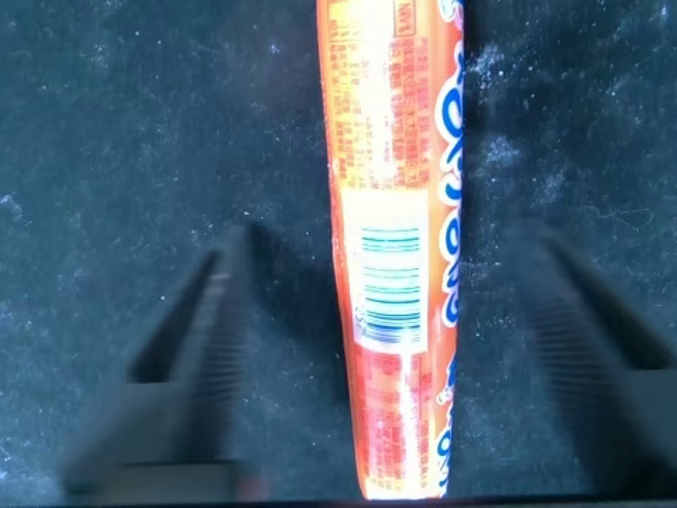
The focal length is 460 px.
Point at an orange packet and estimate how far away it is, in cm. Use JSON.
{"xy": [388, 40], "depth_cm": 7.9}
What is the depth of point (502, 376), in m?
0.142
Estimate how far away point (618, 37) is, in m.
0.101
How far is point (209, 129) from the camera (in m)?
0.110
